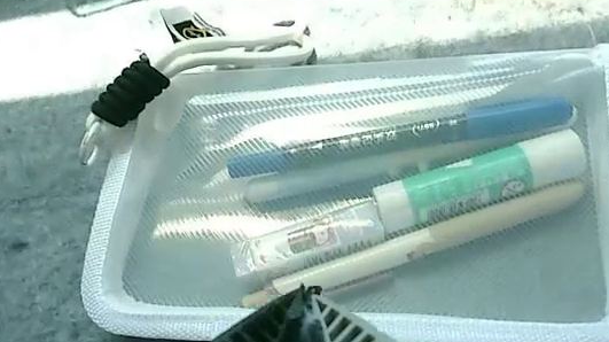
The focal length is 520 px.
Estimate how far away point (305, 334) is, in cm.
12.8
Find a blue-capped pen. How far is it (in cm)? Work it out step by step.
Pixel: (537, 113)
Edge pixels: (228, 163), (572, 108)
Apparent size = sqrt((572 - 228)^2 + (163 - 108)^2) = 348 px
Actual size ≈ 14.8 cm
Distance from the camera = focal length * actual size / apparent size = 520 * 14.8 / 348 = 22.1 cm
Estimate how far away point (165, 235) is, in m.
0.231
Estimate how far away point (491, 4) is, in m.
0.264
